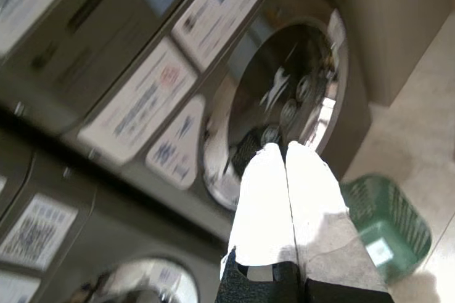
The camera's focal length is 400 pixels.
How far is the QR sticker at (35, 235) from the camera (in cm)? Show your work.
Actual size ≈ 10.5 cm
Edges: (19, 264), (56, 201)
Apparent size = √((56 - 19)² + (264 - 201)²) = 73 px
Distance = focal length · actual size / apparent size = 400 · 10.5 / 73 = 57.5 cm
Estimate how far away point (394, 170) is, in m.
1.39
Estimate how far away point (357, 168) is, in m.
1.43
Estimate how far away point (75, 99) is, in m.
0.55
